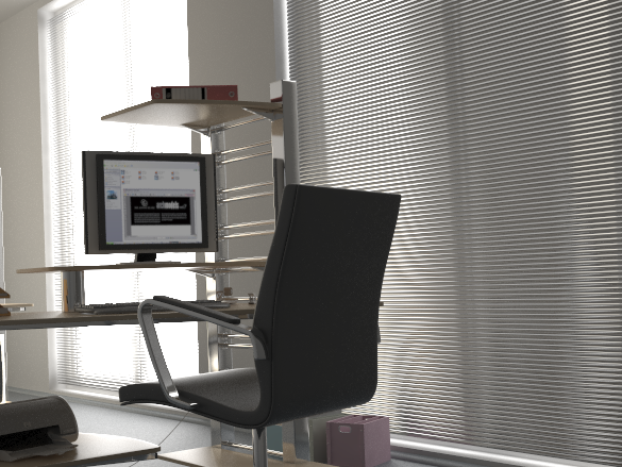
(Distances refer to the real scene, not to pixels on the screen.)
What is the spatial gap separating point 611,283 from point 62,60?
472 centimetres

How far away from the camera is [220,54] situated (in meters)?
5.29

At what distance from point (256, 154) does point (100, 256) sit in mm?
3062

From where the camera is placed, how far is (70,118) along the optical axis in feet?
23.2

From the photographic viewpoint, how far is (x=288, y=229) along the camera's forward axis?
2.26 meters

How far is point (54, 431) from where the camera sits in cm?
314

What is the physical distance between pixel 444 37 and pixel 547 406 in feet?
5.31

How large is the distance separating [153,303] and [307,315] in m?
0.41

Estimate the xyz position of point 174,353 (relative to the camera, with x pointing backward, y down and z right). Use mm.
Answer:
(-5755, 741, -839)

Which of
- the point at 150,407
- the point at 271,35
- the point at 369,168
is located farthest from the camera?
the point at 150,407

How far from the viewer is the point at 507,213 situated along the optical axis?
391 centimetres

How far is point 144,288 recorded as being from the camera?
6.26 m

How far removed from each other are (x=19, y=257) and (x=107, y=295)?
44.6 inches

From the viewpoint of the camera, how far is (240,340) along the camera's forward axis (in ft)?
16.9

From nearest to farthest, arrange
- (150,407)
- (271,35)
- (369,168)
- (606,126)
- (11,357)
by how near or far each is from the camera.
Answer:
(606,126)
(369,168)
(271,35)
(150,407)
(11,357)

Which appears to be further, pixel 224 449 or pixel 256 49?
pixel 256 49

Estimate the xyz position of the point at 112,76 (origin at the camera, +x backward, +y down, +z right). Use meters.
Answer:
(-6.38, -1.07, -1.36)

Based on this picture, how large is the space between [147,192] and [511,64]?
1571 millimetres

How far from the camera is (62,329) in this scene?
6918mm

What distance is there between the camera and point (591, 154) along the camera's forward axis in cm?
363

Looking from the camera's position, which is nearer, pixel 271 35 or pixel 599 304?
pixel 599 304

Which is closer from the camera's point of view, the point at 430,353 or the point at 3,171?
the point at 430,353

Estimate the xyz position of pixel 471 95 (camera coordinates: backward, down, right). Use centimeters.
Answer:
(-406, -58, 67)
